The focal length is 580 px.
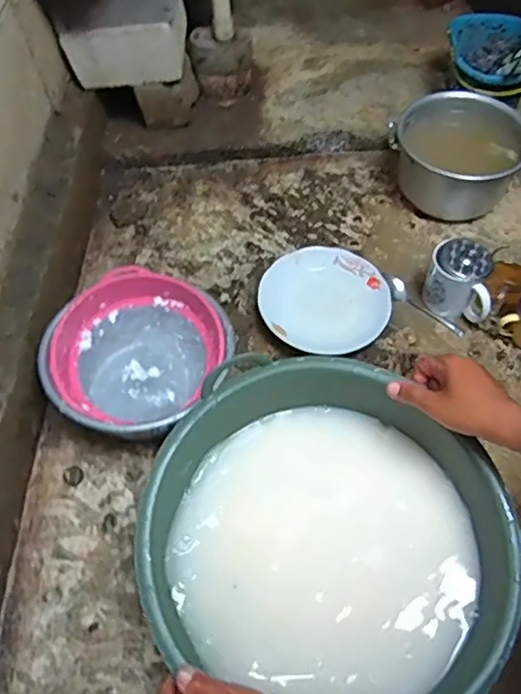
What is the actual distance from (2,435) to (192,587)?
0.276 m

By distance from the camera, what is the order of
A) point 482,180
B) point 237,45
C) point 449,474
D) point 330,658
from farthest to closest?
1. point 237,45
2. point 482,180
3. point 449,474
4. point 330,658

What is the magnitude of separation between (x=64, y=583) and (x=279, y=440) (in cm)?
29.5

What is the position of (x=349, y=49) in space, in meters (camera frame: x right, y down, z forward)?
(0.193, -0.644, 1.210)

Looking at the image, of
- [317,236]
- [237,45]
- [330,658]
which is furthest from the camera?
[237,45]

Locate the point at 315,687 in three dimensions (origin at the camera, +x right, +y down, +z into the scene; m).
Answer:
(0.050, 0.304, 0.532)

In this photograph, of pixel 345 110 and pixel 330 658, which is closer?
pixel 330 658

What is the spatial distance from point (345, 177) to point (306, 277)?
0.875ft

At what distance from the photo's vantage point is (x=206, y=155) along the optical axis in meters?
1.063

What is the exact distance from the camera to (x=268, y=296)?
0.852 metres

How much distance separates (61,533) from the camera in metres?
0.715

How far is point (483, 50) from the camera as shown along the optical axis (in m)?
1.073

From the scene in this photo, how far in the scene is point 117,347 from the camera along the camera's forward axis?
0.804 m

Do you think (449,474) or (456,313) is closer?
(449,474)

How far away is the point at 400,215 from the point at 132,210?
461 mm

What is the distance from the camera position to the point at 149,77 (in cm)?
99.4

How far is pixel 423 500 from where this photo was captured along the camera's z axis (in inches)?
24.61

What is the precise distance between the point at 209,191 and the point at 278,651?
74.7 cm

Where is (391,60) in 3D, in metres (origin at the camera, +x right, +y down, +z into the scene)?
(0.286, -0.626, 1.219)

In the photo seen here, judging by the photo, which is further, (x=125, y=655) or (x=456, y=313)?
(x=456, y=313)

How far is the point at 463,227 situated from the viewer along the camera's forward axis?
0.962 m

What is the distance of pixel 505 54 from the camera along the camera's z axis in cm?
103.9

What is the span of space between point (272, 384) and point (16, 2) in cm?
66.6
